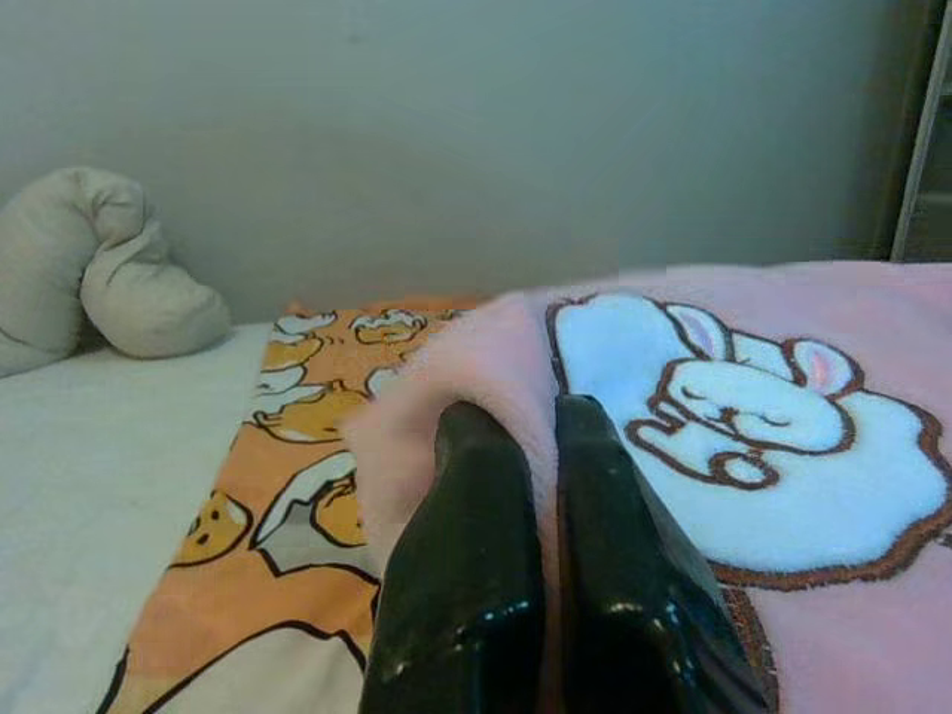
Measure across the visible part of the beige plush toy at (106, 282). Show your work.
Actual size ≈ 27.4 cm
Edge pixels: (92, 170), (114, 346)
Size in pixels = √((114 − 92)² + (346 − 170)²) = 177 px
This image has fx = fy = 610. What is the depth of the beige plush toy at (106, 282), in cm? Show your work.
Distance = focal length × actual size ÷ size in pixels = 610 × 27.4 ÷ 177 = 94.4 cm
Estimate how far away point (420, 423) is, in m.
0.100
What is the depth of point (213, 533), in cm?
51.7
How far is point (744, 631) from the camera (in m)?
0.085
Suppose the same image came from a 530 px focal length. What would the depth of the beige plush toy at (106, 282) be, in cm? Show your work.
Distance = focal length × actual size ÷ size in pixels = 530 × 27.4 ÷ 177 = 82.0 cm
